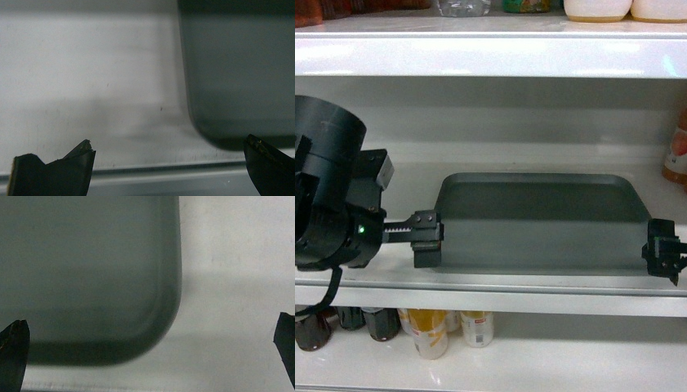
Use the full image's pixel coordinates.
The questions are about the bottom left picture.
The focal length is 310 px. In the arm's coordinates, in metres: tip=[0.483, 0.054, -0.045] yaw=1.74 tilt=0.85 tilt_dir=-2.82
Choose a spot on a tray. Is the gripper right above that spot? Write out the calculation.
Tray: at (26, 223)
Going straight down, the gripper lands at: (158, 335)
Gap right in the picture ≈ -0.069 m
Gap up in the picture ≈ 0.057 m
Picture right, in the arm's axes = (cos(yaw), sin(yaw)) = (cos(1.74), sin(1.74)) = (-0.168, 0.986)
Picture up, in the arm's axes = (-sin(yaw), cos(yaw)) = (-0.986, -0.168)
Move = gap right * picture right + gap up * picture up = -0.069 * (-0.168, 0.986) + 0.057 * (-0.986, -0.168) = (-0.045, -0.078) m
Target = tip + move = (0.483, 0.054) + (-0.045, -0.078) = (0.438, -0.024) m
Length of the move = sqrt((-0.045)^2 + (-0.078)^2) = 0.090 m
Lined up (within 0.02 m)? 0.090 >= 0.02, so no
